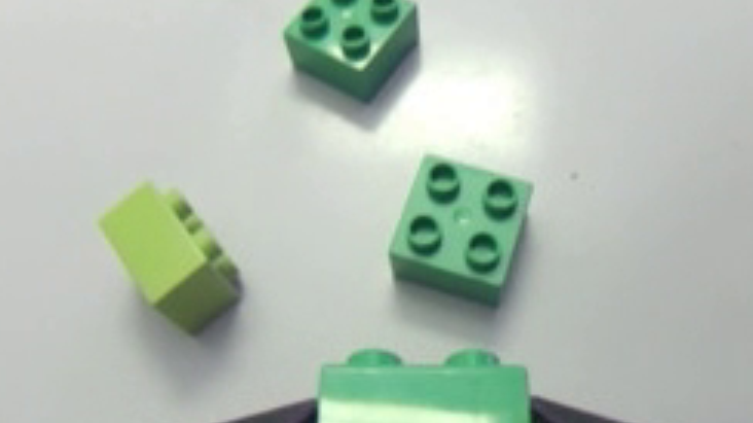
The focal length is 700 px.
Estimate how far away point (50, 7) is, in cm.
25.0
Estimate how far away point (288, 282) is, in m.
0.201
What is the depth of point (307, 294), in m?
0.200
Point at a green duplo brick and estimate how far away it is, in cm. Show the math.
Pixel: (461, 223)
Endpoints: (442, 287), (476, 168)
Size in pixels = sqrt((476 - 442)^2 + (287 - 168)^2) = 124 px
True size ≈ 3.3 cm
Distance = focal length * true size / size in pixels = 700 * 3.3 / 124 = 18.6 cm
